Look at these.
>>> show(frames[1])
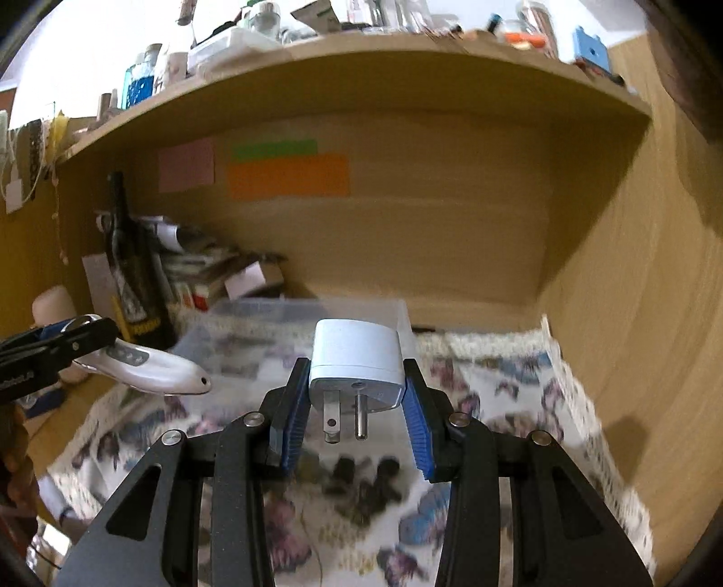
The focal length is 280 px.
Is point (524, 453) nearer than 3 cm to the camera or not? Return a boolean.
false
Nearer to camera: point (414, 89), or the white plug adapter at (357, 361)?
white plug adapter at (357, 361)
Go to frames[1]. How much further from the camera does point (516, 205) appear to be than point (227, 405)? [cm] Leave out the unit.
6.7
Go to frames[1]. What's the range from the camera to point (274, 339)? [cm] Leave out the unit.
39.4
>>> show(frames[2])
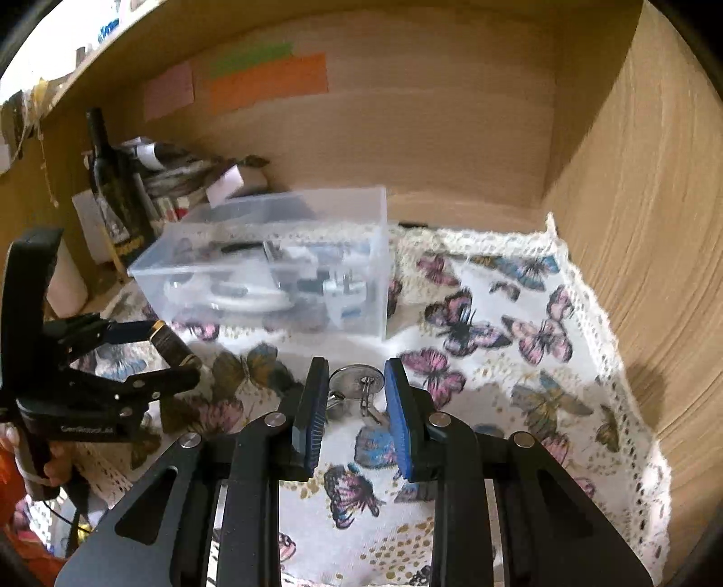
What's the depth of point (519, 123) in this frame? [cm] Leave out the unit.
26.8
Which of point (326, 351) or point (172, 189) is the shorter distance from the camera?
point (326, 351)
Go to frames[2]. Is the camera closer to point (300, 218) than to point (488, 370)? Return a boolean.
false
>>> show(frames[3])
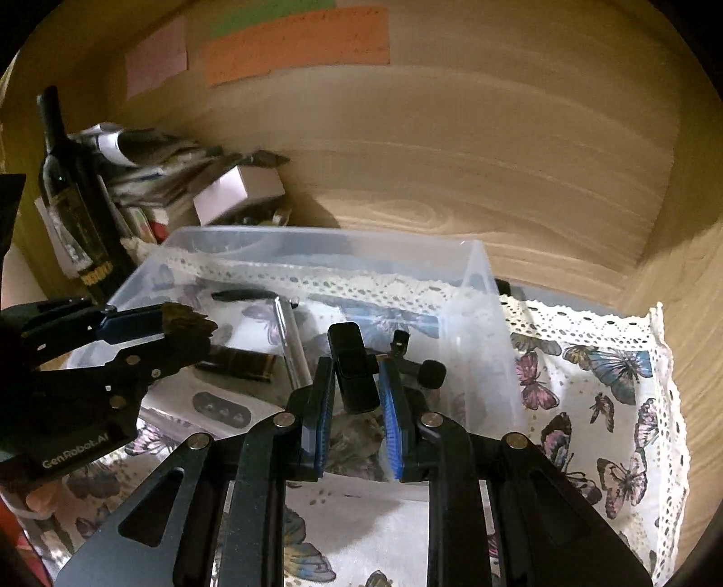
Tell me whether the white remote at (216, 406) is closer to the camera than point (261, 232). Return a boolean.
true
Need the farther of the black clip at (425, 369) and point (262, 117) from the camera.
point (262, 117)
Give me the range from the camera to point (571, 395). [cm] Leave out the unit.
15.8
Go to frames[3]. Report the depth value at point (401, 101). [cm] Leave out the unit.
19.7
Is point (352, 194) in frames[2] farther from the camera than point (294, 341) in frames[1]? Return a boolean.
false
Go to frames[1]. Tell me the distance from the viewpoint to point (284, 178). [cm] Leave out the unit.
38.9
